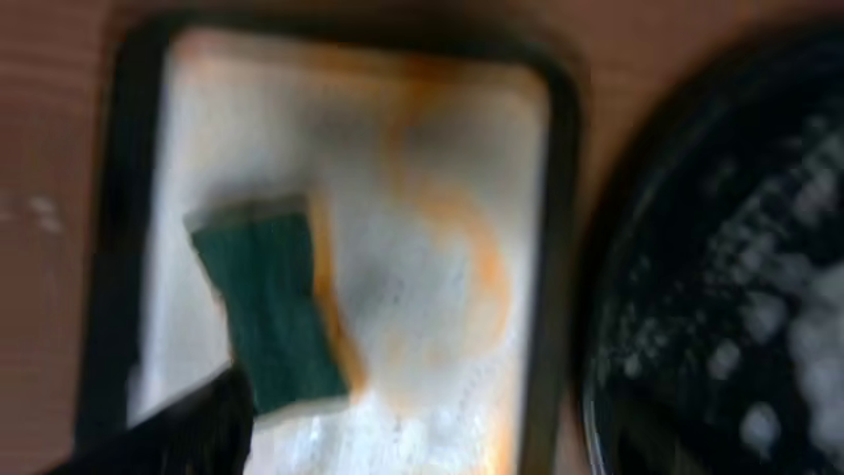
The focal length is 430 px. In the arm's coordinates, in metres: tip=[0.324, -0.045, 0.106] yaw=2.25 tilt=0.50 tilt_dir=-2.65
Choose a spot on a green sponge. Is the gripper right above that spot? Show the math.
Green sponge: pixel (256, 251)
Spot straight below the gripper: (399, 317)
Error right in the image ≈ -0.060 m
Error up in the image ≈ 0.031 m
Image right, in the arm's axes = (cos(yaw), sin(yaw)) = (cos(2.25), sin(2.25)) = (-0.628, 0.778)
Image up, in the arm's axes = (-sin(yaw), cos(yaw)) = (-0.778, -0.628)
Move = error right × image right + error up × image up = -0.060 × (-0.628, 0.778) + 0.031 × (-0.778, -0.628) = (0.014, -0.066) m
New position = tip + move = (0.324, -0.045) + (0.014, -0.066) = (0.338, -0.111) m
Length of the move = √(0.014² + (-0.066)²) = 0.067 m
Lined up (within 0.02 m)? 0.067 ≥ 0.02, so no
